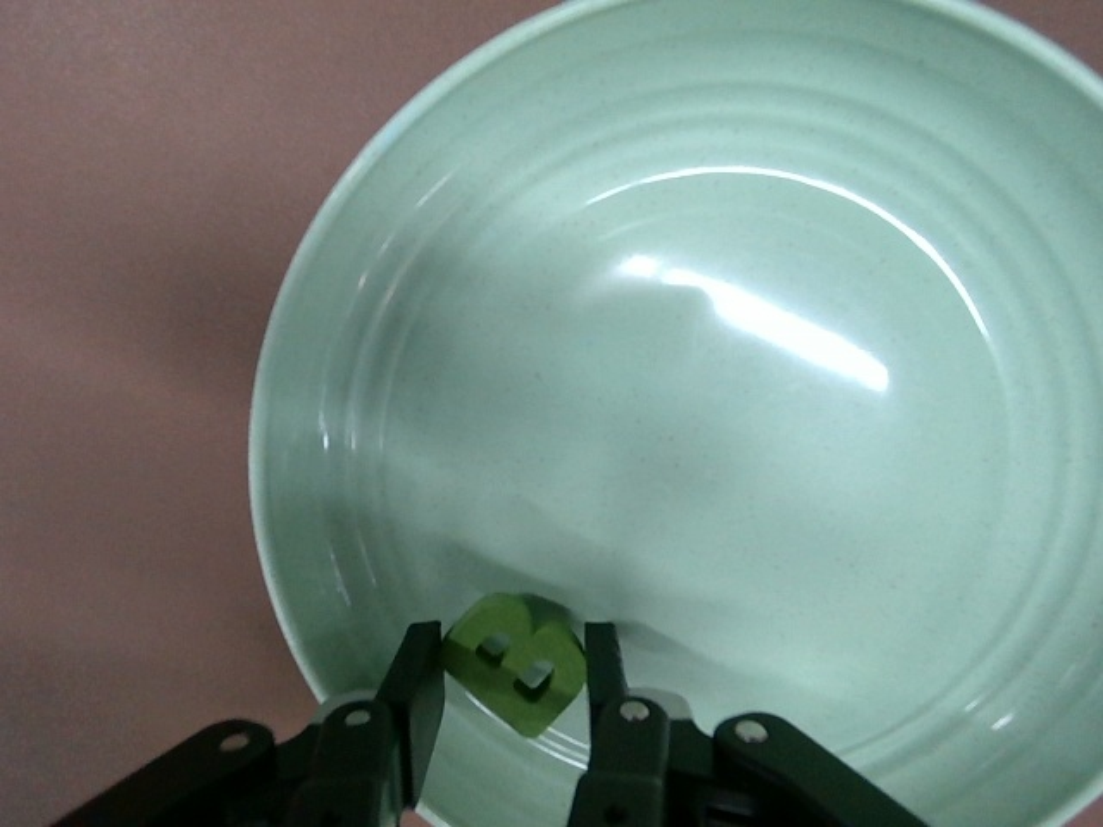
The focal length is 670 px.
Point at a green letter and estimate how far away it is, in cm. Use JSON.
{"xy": [514, 659], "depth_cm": 14.8}
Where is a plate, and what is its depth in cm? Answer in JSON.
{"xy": [724, 433], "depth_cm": 15.0}
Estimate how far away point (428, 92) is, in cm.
12.5
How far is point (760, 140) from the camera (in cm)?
13.8
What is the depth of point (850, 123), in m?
0.13
